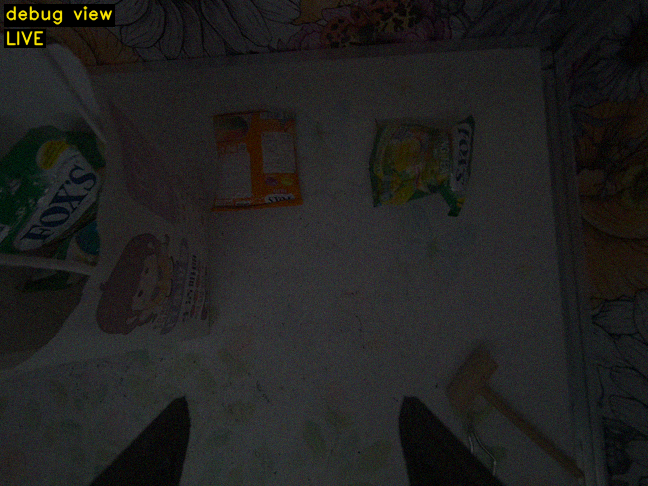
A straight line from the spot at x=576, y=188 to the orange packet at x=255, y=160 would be 50.4 cm long.
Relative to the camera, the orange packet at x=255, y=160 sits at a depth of 39.5 cm.
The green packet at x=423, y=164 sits 37.0 cm from the camera.
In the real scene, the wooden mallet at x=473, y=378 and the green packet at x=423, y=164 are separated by 26.6 cm, point to point.
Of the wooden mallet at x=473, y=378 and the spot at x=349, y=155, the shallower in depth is the wooden mallet at x=473, y=378.
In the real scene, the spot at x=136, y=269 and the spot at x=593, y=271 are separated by 59.9 cm, point to point.
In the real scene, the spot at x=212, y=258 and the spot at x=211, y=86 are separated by 27.3 cm, point to point.
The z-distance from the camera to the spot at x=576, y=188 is 48.3 cm.
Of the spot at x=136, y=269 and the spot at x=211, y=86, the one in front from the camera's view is the spot at x=136, y=269.
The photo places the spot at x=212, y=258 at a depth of 40.6 cm.
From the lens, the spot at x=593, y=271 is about 45.4 cm away.
